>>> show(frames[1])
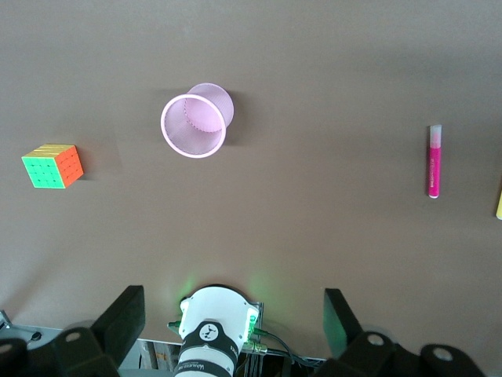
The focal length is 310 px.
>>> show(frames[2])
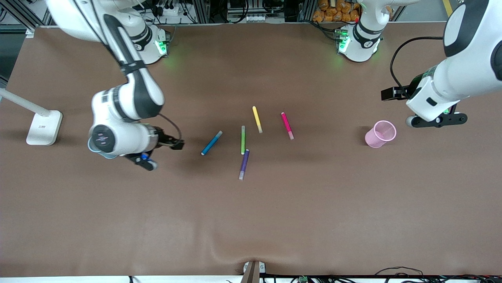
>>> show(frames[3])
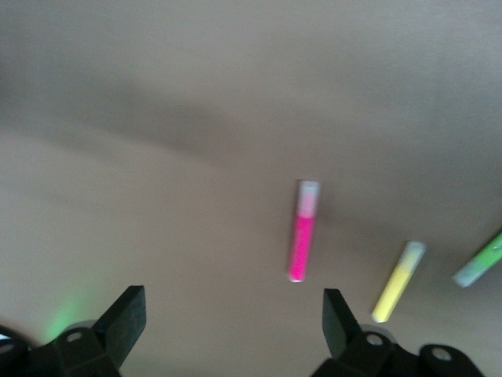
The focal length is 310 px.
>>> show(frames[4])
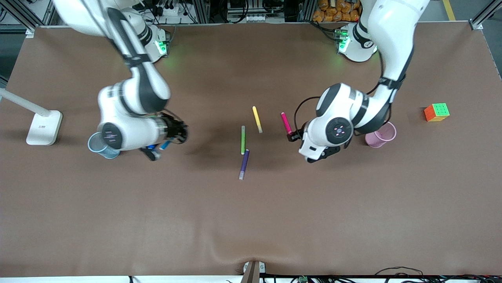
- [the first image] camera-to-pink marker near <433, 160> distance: 0.494 m
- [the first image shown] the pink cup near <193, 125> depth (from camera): 0.508 m
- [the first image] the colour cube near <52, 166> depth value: 0.512 m
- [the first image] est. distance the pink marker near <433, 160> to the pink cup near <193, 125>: 0.398 m
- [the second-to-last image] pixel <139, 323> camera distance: 0.147 m
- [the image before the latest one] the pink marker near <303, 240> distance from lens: 0.316 m
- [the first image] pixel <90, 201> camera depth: 0.614 m
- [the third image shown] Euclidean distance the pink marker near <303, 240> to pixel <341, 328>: 0.200 m
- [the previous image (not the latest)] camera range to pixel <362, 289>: 0.368 m
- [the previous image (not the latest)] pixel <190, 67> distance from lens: 0.237 m
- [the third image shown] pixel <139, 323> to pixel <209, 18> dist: 0.202 m
